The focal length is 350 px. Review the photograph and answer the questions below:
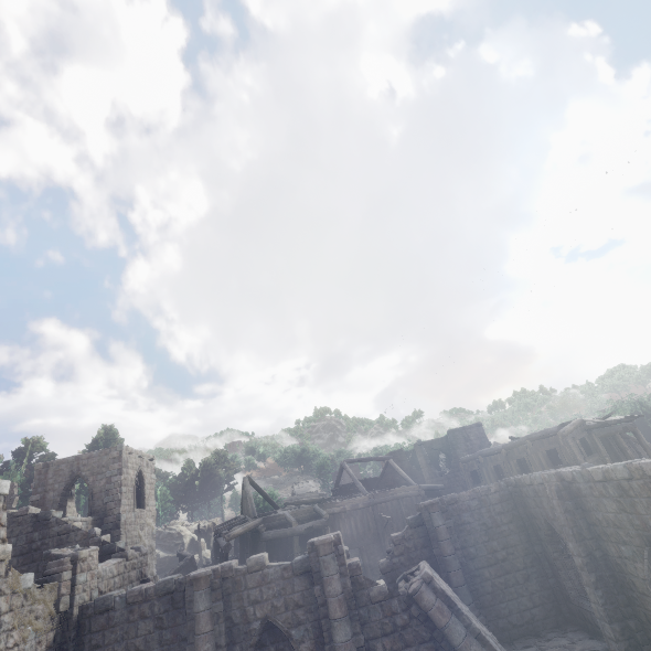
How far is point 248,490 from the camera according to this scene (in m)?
29.0

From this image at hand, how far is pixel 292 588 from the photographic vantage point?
42.5 feet

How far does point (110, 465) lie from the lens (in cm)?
2540

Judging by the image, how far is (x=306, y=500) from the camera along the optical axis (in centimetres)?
3402

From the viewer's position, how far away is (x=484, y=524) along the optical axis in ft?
58.5

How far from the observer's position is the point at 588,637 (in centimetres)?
1433

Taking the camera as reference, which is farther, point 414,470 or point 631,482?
point 414,470

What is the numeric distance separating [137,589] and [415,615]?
10146mm

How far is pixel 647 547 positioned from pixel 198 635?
14.3m

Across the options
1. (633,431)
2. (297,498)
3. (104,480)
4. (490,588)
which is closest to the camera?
(490,588)

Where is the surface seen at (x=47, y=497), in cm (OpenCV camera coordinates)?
(-1921, 1196, 2435)

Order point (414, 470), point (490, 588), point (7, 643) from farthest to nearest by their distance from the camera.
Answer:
point (414, 470), point (490, 588), point (7, 643)

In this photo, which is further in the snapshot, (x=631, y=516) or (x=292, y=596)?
(x=292, y=596)

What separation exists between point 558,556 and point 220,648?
48.0 ft

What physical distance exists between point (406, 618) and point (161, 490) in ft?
230

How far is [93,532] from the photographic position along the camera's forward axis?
1857 cm

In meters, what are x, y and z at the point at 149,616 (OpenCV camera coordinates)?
(-6.37, 10.56, 12.78)

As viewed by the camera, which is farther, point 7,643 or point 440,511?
point 440,511

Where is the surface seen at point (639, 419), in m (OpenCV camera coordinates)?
(31.51, 9.61, 35.74)

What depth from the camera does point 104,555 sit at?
58.7 ft

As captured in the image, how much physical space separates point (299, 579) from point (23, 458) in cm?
5338

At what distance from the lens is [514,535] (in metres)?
17.5

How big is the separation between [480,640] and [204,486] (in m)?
62.1
